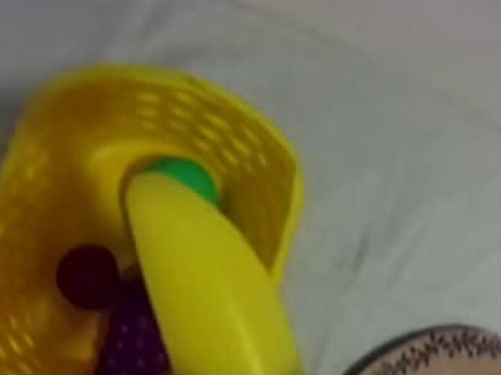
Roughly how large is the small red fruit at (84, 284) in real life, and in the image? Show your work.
Real size ≈ 4.9 cm
Edge pixels: (78, 306), (97, 246)
Apparent size = √((97 - 78)² + (306 - 246)²) = 63 px
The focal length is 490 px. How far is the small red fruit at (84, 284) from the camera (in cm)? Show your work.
Distance = focal length × real size / apparent size = 490 × 4.9 / 63 = 38.1 cm
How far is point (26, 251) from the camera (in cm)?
34.0
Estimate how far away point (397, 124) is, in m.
0.472
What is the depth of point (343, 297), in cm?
44.2
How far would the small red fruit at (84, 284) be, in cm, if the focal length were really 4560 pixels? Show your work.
Distance = focal length × real size / apparent size = 4560 × 4.9 / 63 = 354.7 cm
